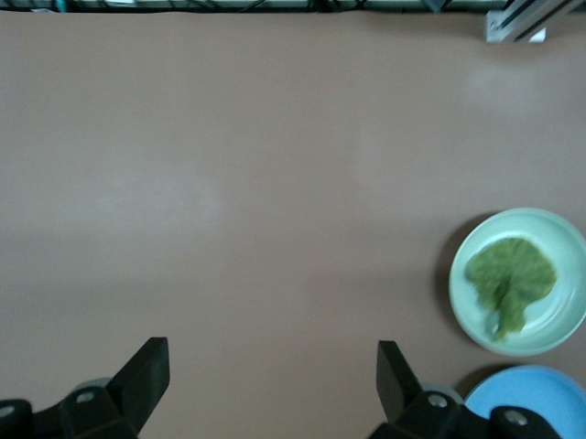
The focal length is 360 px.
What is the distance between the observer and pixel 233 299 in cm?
50.0

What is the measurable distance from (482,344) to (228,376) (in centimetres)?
35.9

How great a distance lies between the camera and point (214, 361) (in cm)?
50.2

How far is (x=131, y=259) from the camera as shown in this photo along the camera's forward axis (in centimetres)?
49.6

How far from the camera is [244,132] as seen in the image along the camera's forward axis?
49.4cm

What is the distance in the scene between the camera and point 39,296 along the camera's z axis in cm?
49.5

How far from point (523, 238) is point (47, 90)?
2.283 feet

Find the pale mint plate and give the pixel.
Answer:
[560,320]

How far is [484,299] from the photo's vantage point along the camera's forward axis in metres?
0.493

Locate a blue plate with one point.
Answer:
[531,402]

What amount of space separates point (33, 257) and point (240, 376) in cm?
33.6

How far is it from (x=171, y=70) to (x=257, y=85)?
12.1 centimetres

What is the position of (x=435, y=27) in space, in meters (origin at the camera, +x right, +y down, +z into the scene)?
(0.197, -0.276, 0.496)

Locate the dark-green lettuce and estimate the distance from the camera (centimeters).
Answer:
(510, 275), 48.5 centimeters

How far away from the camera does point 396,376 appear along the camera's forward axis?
120 millimetres

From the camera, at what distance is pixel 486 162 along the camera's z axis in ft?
1.644

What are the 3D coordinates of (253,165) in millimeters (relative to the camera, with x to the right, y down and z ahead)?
(-60, -80, 496)
